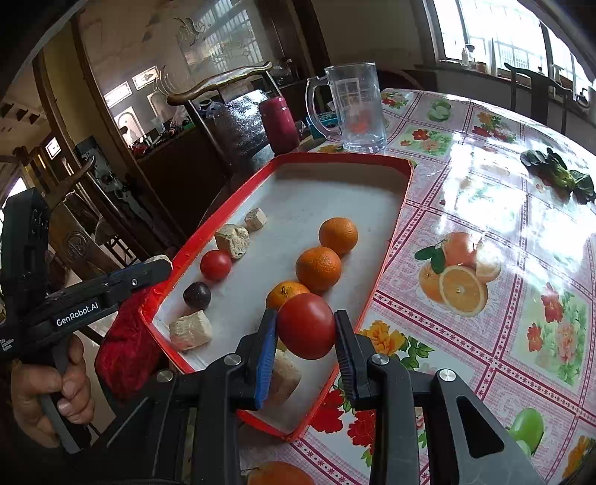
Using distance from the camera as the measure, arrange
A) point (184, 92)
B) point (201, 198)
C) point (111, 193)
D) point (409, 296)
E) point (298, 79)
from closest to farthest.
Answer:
point (409, 296) < point (184, 92) < point (111, 193) < point (201, 198) < point (298, 79)

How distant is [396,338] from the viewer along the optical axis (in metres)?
0.15

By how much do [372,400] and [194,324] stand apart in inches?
6.18

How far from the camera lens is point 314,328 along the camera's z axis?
10.2cm

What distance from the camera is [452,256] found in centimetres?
17.6

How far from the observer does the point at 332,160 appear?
11.78 inches

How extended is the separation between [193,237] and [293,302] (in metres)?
0.19

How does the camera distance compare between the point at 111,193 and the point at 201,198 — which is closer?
the point at 111,193

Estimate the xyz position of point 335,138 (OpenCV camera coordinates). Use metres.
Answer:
(0.062, -0.233, 0.406)

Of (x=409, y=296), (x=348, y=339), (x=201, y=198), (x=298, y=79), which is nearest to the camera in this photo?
(x=348, y=339)

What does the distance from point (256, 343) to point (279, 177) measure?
0.29 m

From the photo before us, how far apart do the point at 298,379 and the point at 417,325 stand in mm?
93

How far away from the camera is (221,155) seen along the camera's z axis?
0.64m

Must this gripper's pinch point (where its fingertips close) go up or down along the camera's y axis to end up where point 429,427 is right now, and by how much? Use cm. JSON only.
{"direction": "down", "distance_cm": 2.1}

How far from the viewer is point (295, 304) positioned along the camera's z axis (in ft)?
0.36

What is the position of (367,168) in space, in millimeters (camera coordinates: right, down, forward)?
(83, -116, 276)

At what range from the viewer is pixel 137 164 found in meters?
0.81

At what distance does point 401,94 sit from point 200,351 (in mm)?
596

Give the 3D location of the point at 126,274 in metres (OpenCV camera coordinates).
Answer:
(-0.133, 0.013, 0.134)

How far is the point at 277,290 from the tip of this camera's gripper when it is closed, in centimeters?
4.3

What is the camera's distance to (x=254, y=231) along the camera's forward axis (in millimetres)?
268

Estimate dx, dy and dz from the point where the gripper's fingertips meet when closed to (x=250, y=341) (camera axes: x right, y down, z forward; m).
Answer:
(-0.024, -0.001, -0.039)

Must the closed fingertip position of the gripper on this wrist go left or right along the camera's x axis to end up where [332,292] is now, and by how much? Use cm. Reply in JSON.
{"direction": "right", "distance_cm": 2.2}

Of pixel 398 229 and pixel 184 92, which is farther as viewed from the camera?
pixel 184 92

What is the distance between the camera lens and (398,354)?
0.14m

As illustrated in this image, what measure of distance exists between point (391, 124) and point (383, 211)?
270mm
